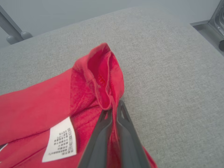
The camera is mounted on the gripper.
Operator: Which sits in front relative to the camera, the surface at 165,84 or the surface at 152,41?
Robot: The surface at 165,84.
Operator: Camera-to-garment at 21,105 range?
Robot: ~14.2cm.
Operator: Next, the distance between the garment at 21,105 and the surface at 129,21.
Robot: ~23.5cm.
Operator: ok so the surface at 7,112 and the surface at 129,21, which one is further away from the camera in this shot
Robot: The surface at 129,21.
Operator: How far away does the surface at 186,79 sit from the point where this was shot?
Robot: ~15.1cm.
Operator: How much distance separates the camera from the surface at 156,142?
Robot: ~11.4cm.
Operator: Camera-to-surface at 38,82 range?
Robot: ~17.2cm.
Operator: Determine the distance from the surface at 156,142 to the surface at 186,79.
Robot: ~9.3cm.
